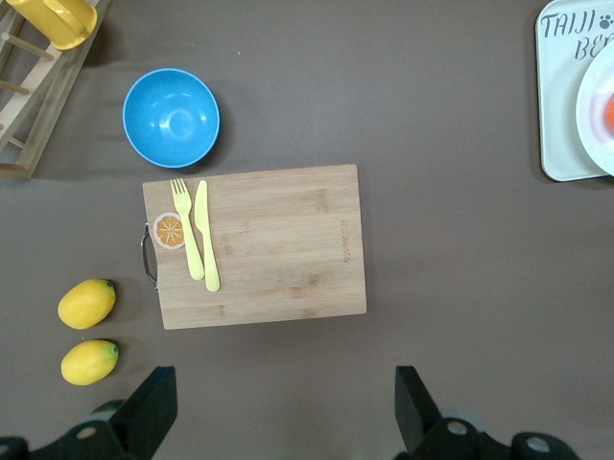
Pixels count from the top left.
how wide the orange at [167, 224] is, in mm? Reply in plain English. The estimated width of the orange at [167, 224] is 45 mm.
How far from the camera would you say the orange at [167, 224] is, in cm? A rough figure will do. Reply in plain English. The orange at [167, 224] lies at roughly 57 cm from the camera.
